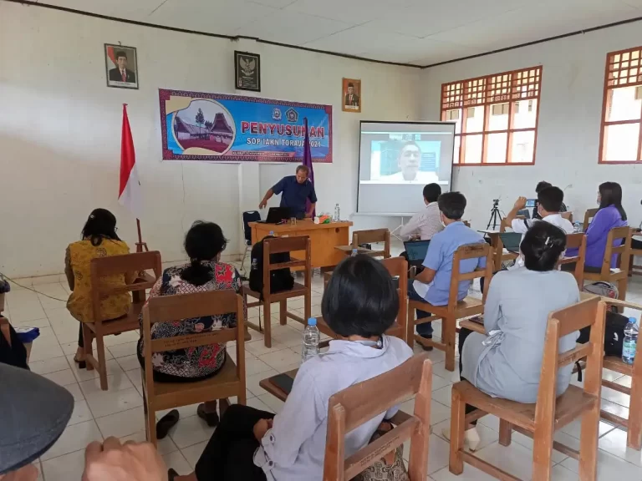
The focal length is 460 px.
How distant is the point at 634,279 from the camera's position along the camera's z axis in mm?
5516

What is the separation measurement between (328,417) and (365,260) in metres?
0.48

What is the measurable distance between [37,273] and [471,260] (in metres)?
4.65

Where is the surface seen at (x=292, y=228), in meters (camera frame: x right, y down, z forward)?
(-0.29, -0.12, 4.62)

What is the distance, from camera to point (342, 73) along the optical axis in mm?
7137

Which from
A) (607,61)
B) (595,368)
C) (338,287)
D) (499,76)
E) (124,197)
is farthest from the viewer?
(499,76)

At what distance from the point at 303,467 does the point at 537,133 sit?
636 centimetres

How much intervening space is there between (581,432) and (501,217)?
5.35 metres

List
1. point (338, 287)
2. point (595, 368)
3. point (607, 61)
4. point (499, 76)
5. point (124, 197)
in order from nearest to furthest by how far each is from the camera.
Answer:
1. point (338, 287)
2. point (595, 368)
3. point (124, 197)
4. point (607, 61)
5. point (499, 76)

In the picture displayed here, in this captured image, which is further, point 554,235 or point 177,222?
point 177,222

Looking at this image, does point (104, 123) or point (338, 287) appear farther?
point (104, 123)

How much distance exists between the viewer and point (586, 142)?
588cm

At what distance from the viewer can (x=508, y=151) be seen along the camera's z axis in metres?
6.80

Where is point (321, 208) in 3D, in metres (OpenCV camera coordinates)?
(0.01, -0.51, 7.28)

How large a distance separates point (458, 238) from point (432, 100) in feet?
18.5

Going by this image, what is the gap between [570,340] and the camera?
1.70 m

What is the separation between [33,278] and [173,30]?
333 centimetres

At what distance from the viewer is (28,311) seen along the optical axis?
13.7ft

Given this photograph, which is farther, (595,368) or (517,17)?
(517,17)

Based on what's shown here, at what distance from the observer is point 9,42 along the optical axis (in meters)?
4.68

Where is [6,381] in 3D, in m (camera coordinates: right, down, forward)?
(-0.35, 0.16, 0.51)

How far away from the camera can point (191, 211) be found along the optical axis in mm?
6059

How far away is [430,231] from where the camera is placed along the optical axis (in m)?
4.26
